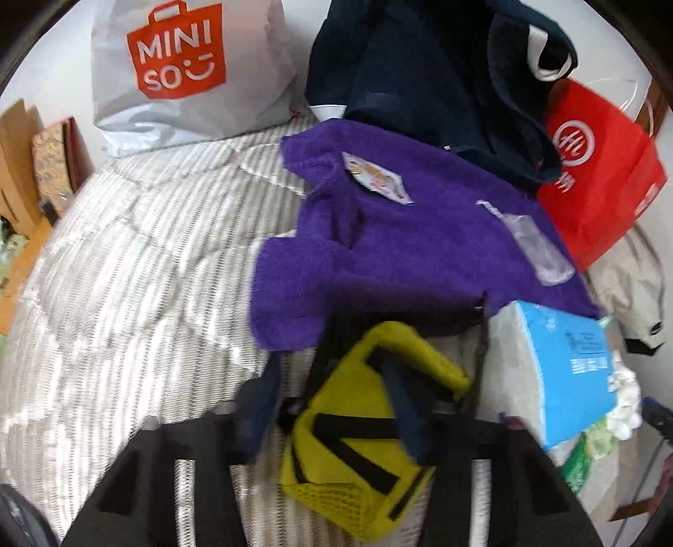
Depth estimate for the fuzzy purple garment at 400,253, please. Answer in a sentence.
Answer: From the lens, the fuzzy purple garment at 400,253 is about 18.1 centimeters away.
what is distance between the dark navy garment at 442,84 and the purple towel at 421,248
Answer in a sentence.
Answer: A string stretched from the dark navy garment at 442,84 to the purple towel at 421,248 would measure 26.4 centimeters.
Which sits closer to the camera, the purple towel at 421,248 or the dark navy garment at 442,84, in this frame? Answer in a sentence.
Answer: Of the two, the purple towel at 421,248 and the dark navy garment at 442,84, the one nearest the camera is the purple towel.
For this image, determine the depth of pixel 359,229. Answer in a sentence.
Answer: Pixel 359,229 sits 18.3 centimeters from the camera.
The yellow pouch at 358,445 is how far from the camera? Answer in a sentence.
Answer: The yellow pouch at 358,445 is at a depth of 10.1 centimeters.
